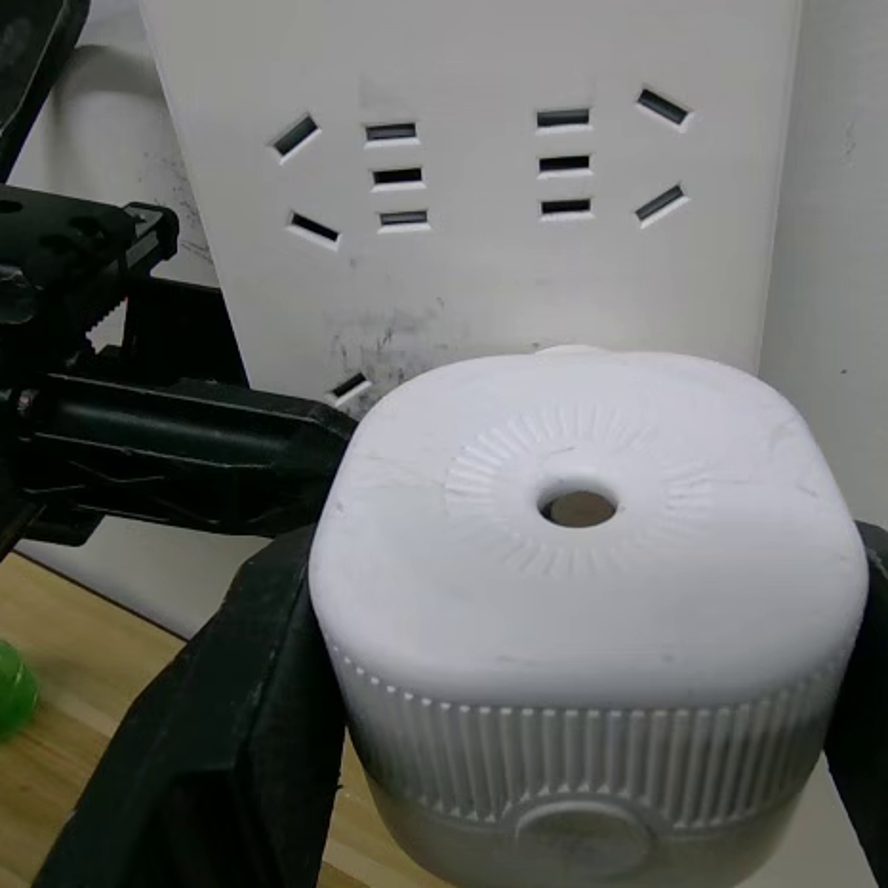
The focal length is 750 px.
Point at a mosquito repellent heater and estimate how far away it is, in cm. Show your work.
Position in the image: (587, 563)
Endpoints: (321, 619), (854, 635)
Apparent size = sqrt((854 - 321)^2 + (635 - 619)^2) = 533 px
Physical size ≈ 5.0 cm
Distance from the camera = focal length * physical size / apparent size = 750 * 5.0 / 533 = 7.0 cm
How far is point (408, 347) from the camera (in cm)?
12.7
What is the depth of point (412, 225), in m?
0.115
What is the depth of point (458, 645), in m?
0.066
